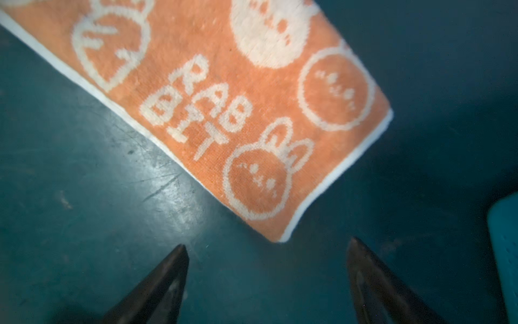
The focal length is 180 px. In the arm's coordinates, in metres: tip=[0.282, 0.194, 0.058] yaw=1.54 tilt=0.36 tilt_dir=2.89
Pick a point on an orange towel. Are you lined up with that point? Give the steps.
Orange towel: pixel (224, 97)
Going straight down, the gripper lands at: (253, 219)
Gap right in the image ~ -0.019 m
Gap up in the image ~ 0.080 m
Image right, in the arm's axes = (cos(yaw), sin(yaw)) = (cos(1.54), sin(1.54)) = (0.031, 1.000)
Image up, in the arm's axes = (-sin(yaw), cos(yaw)) = (-1.000, 0.031)
Move = gap right * image right + gap up * image up = -0.019 * (0.031, 1.000) + 0.080 * (-1.000, 0.031) = (-0.081, -0.017) m
Target = tip + move = (0.282, 0.194) + (-0.081, -0.017) = (0.201, 0.177) m
Distance to move = sqrt((-0.081)**2 + (-0.017)**2) = 0.083 m
Lined up (within 0.02 m)? 0.083 >= 0.02, so no
